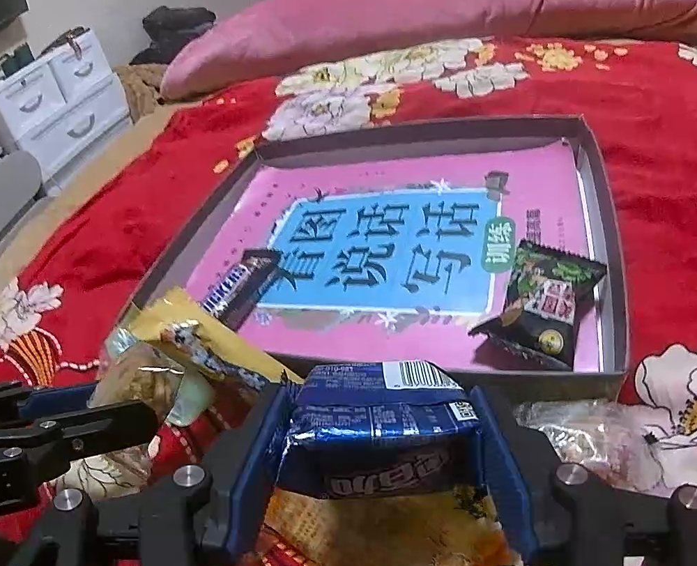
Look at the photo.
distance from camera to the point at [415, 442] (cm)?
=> 10.1
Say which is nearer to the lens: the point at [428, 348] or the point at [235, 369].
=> point at [235, 369]
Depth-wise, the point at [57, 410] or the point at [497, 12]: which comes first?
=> point at [57, 410]
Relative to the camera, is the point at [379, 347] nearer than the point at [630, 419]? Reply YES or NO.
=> NO
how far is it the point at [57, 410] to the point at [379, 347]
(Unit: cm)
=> 17.2
